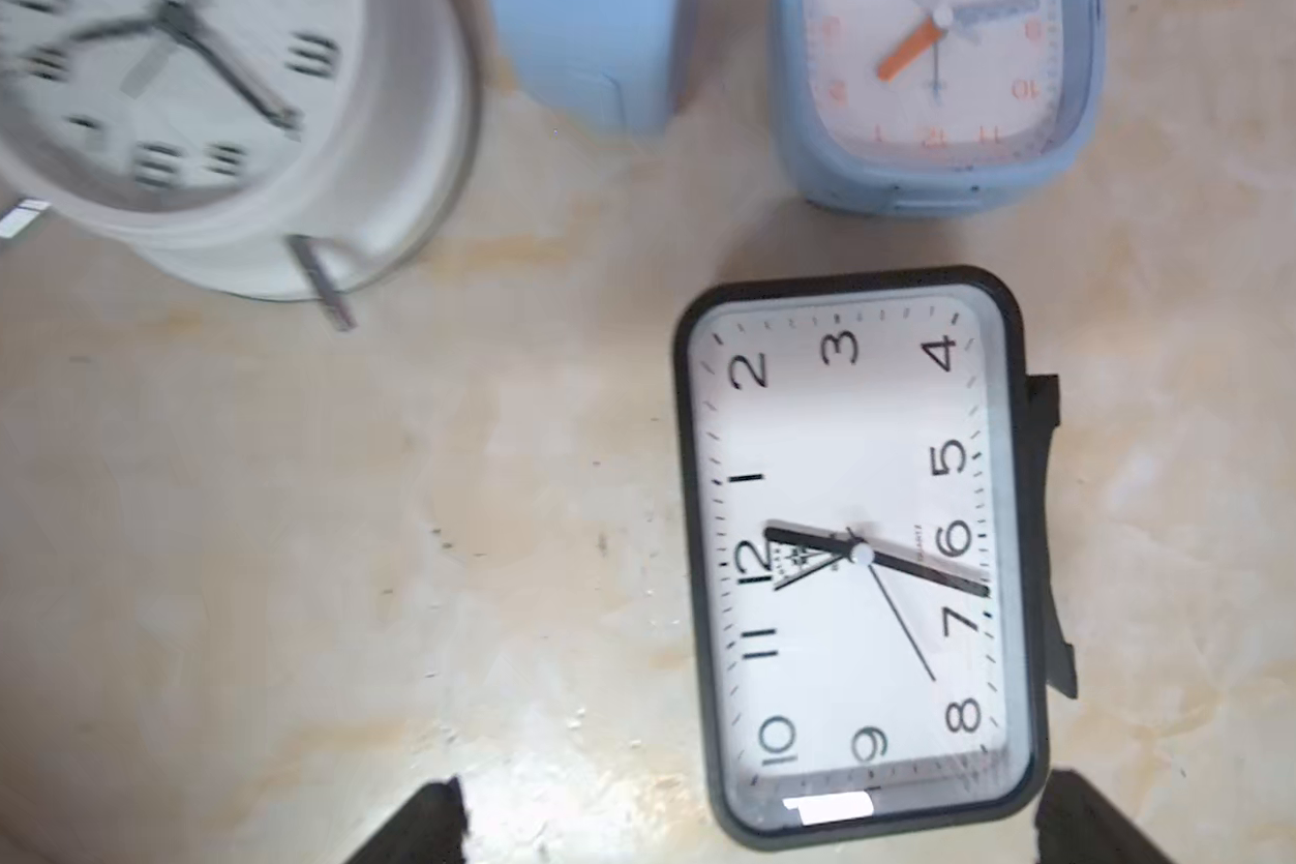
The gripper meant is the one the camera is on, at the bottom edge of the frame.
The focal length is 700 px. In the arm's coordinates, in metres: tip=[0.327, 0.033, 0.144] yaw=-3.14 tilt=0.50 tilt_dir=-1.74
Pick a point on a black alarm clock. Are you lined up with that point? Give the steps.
Black alarm clock: pixel (863, 556)
Spot straight below the gripper: (707, 643)
Gap right in the image ≈ 0.043 m
Gap up in the image ≈ 0.023 m
Image right, in the arm's axes = (cos(yaw), sin(yaw)) = (cos(-3.14), sin(-3.14)) = (-1.000, -0.002)
Image up, in the arm's axes = (-sin(yaw), cos(yaw)) = (0.002, -1.000)
Move = gap right × image right + gap up × image up = 0.043 × (-1.000, -0.002) + 0.023 × (0.002, -1.000) = (-0.043, -0.023) m
New position = tip + move = (0.327, 0.033) + (-0.043, -0.023) = (0.284, 0.010) m
Distance to move = √((-0.043)² + (-0.023)²) = 0.049 m
Lined up (within 0.02 m)? 0.049 ≥ 0.02, so no
